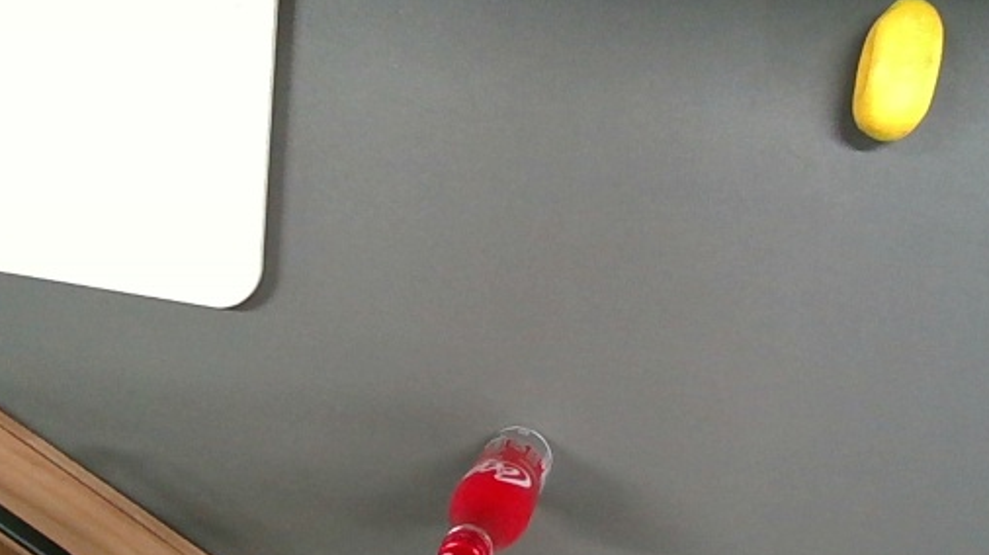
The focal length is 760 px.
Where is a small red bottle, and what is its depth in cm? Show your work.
Pixel: (495, 497)
Opposite edges: (456, 488), (526, 523)
Span in the image = sqrt((526 - 456)^2 + (523 - 488)^2) = 78 px
True span ≈ 5.0 cm
Distance from the camera = focal length * true span / span in the image = 760 * 5.0 / 78 = 48.7 cm
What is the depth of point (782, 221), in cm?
54.3
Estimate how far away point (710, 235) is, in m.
0.549
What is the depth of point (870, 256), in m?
0.545
